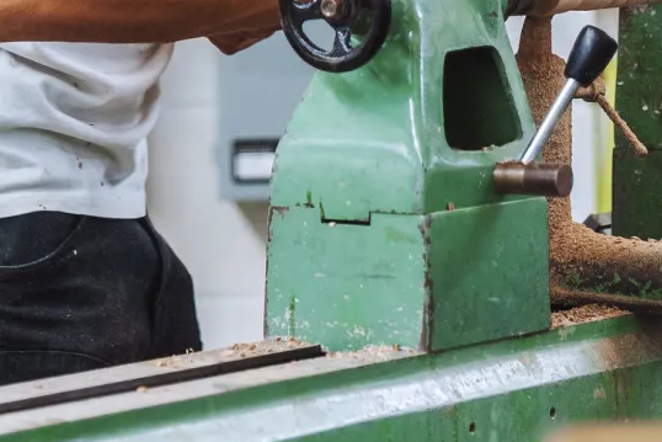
Prompt: The metal rod located at (550, 121) — depth?
Response: Roughly 5.6 feet from the viewpoint.

Prompt: In this picture, how far from the camera is the green metal casting located at (410, 185)?
Response: Roughly 5.4 feet.

Prompt: Estimate how far from the lens the metal clamp lever located at (576, 78) is.
Response: 5.7 feet.

Prompt: How far off is the black handwheel from whoever took this picture?
Response: Roughly 5.5 feet.

